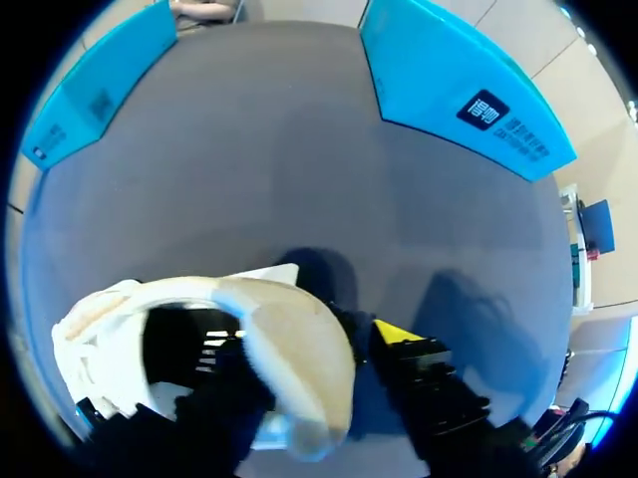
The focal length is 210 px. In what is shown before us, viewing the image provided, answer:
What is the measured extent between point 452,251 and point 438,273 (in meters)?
0.030

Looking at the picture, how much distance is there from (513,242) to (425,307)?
0.635ft

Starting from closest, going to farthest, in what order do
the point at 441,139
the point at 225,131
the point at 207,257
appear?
the point at 207,257, the point at 225,131, the point at 441,139

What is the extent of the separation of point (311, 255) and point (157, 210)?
15.0 centimetres

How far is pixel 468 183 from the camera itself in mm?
215

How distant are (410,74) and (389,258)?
17.5cm

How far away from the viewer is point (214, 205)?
0.153 m

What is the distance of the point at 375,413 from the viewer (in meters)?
0.146

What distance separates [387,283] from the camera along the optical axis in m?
0.170

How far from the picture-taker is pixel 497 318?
192 millimetres

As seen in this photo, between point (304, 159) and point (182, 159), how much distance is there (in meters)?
0.121

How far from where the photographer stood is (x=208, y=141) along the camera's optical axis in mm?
160

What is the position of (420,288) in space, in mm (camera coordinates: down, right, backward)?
(39, 79, -176)

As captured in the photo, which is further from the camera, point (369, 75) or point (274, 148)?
point (369, 75)

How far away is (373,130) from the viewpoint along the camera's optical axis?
19.7 cm

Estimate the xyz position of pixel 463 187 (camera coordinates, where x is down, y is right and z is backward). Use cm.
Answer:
(-6.9, 15.6, -21.1)

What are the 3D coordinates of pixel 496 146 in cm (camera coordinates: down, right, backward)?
(-14.1, 23.6, -20.9)

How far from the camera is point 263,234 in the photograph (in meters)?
0.157

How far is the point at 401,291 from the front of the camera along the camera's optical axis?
0.562ft

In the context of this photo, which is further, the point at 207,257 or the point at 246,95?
the point at 246,95

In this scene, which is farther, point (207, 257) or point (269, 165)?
point (269, 165)

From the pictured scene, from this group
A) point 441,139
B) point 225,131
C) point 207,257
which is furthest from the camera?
point 441,139
